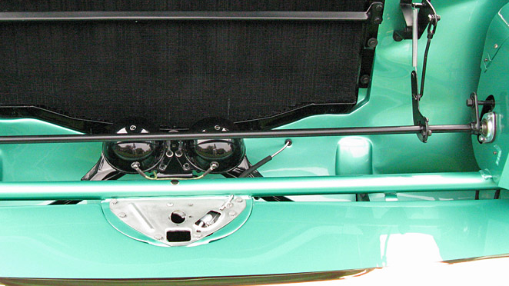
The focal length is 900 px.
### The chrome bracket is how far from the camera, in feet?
5.1

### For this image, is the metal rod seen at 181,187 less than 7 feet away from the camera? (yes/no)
yes

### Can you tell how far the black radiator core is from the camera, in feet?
5.4

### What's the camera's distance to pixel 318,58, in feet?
5.6

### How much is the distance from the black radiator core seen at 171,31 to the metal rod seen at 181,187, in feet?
0.9

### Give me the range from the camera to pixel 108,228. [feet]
5.1

